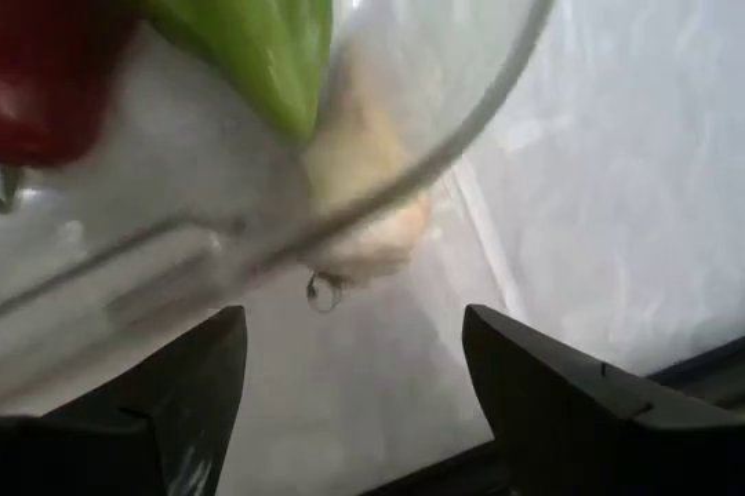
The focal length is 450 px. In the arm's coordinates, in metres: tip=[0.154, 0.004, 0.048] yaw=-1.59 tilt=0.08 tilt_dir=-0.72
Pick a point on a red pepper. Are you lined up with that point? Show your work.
Red pepper: at (21, 55)
Going straight down, the gripper lands at: (331, 256)
Offset right in the image ≈ -0.093 m
Offset up in the image ≈ 0.066 m
Image right, in the arm's axes = (cos(yaw), sin(yaw)) = (cos(-1.59), sin(-1.59)) = (-0.019, -1.000)
Image up, in the arm's axes = (-sin(yaw), cos(yaw)) = (1.000, -0.019)
Move = offset right × image right + offset up × image up = -0.093 × (-0.019, -1.000) + 0.066 × (1.000, -0.019) = (0.068, 0.092) m
New position = tip + move = (0.154, 0.004) + (0.068, 0.092) = (0.222, 0.096) m
Length of the move = √(0.068² + 0.092²) = 0.114 m
Lined up (within 0.02 m)? 0.114 ≥ 0.02, so no
